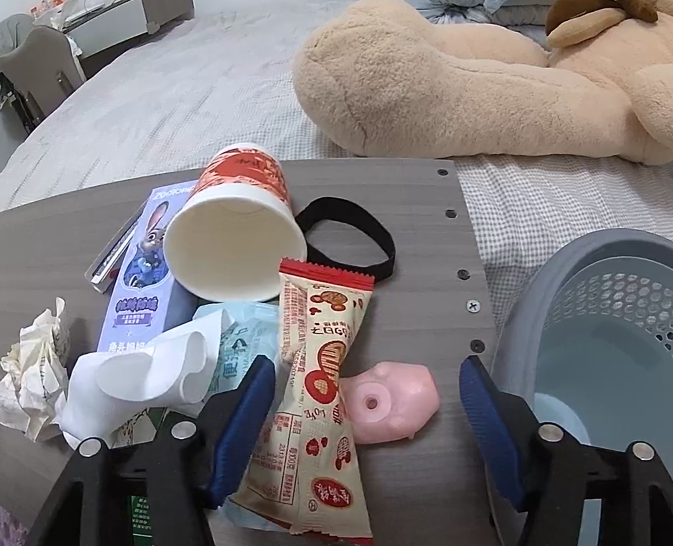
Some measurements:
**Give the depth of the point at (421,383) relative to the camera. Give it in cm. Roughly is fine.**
Roughly 13 centimeters

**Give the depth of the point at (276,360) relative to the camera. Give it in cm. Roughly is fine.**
Roughly 13 centimeters

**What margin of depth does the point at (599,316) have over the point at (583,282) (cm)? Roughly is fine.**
Roughly 4 centimeters

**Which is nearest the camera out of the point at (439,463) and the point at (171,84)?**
The point at (439,463)

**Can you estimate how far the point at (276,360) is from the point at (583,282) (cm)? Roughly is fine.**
Roughly 20 centimeters

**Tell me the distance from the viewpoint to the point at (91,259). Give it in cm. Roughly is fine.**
Roughly 23 centimeters

